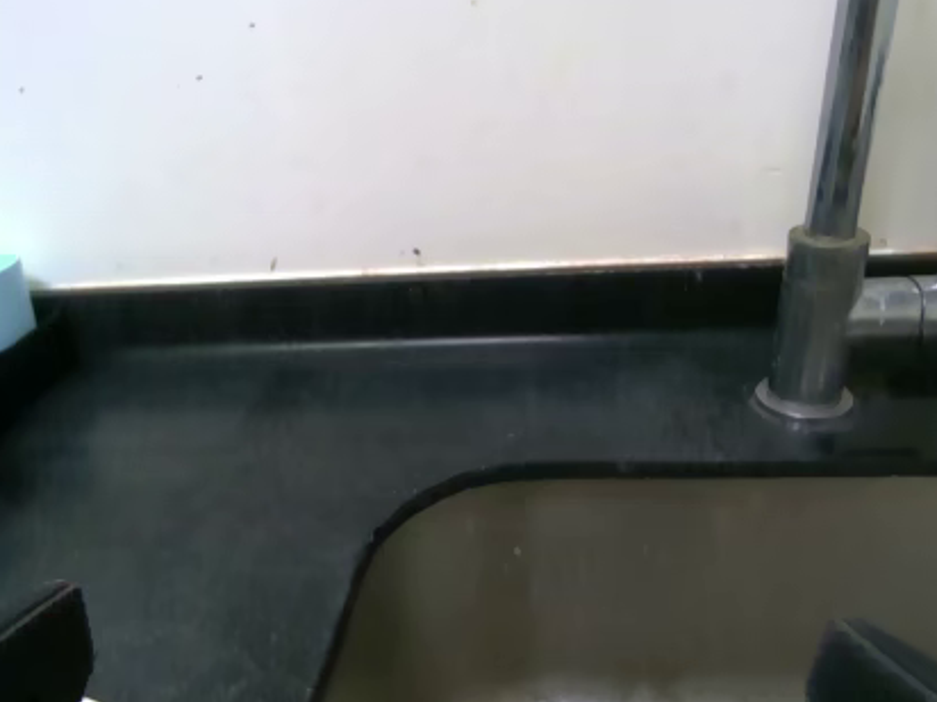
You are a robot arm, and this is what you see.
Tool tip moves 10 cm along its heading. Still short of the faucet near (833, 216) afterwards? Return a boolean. True
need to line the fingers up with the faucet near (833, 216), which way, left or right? Right
